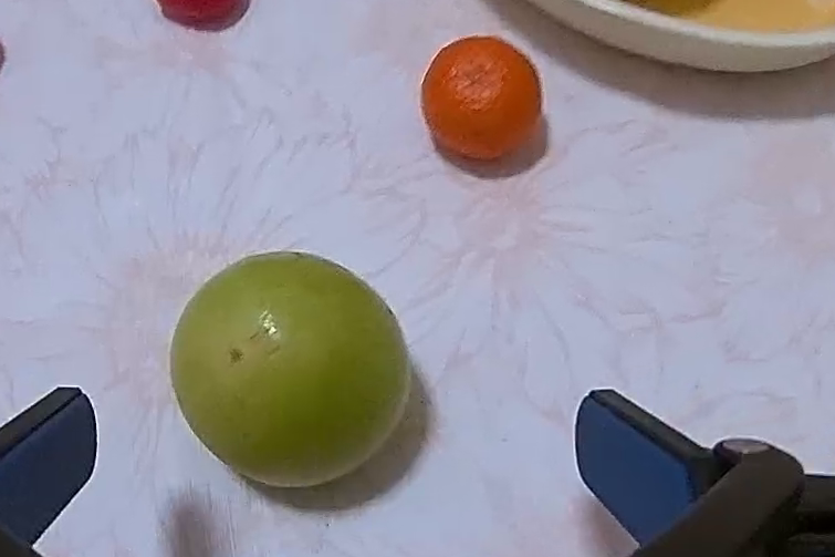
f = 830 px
### How wide is the green apple from the gripper's point of view? No need to be exact.
54mm or so.

